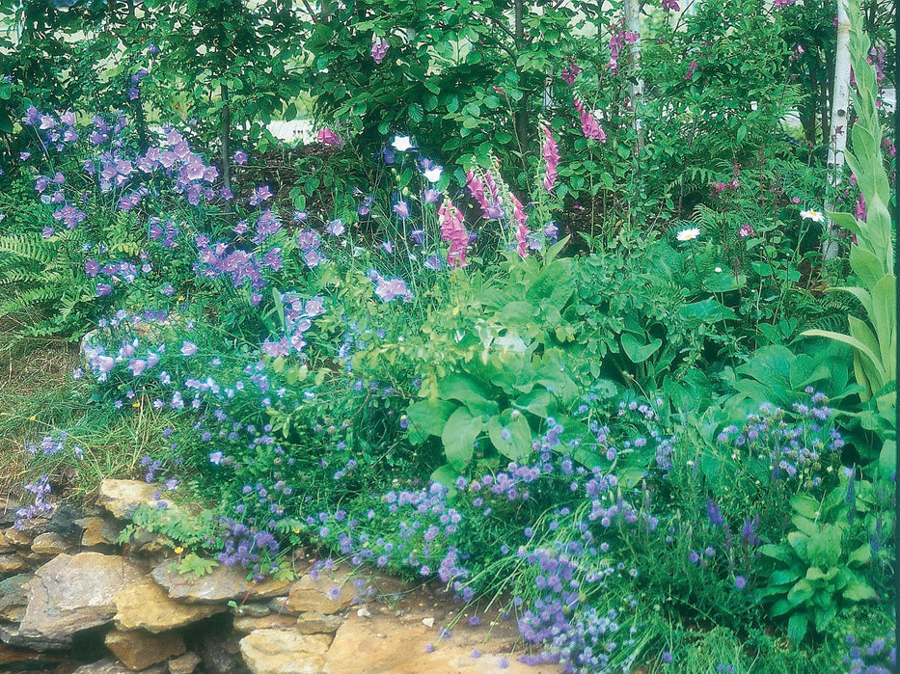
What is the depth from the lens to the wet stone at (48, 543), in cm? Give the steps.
Edges: (31, 545), (71, 545)
Actual size across the view: about 16.4 cm
Size in pixels = 71 - 31 = 40 px
Focal length: about 950 px
Depth = focal length * actual size / size in pixels = 950 * 16.4 / 40 = 389.5 cm
